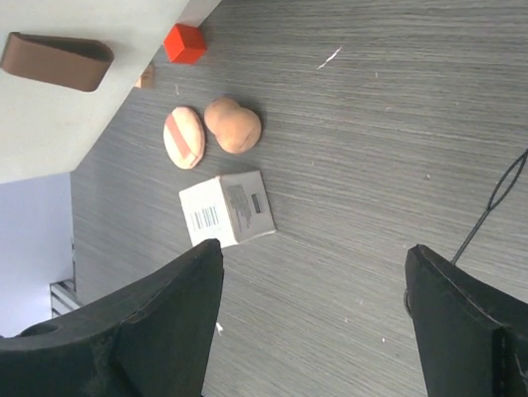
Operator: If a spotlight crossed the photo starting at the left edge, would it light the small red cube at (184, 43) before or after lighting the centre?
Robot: before
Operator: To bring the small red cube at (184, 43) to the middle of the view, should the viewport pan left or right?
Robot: left
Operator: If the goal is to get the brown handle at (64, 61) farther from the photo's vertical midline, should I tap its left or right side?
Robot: right
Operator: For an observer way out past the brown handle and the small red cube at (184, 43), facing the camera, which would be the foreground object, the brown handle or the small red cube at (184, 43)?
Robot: the small red cube
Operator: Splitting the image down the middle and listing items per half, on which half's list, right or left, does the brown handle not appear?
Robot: right
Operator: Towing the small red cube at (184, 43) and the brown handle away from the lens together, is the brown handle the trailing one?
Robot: yes
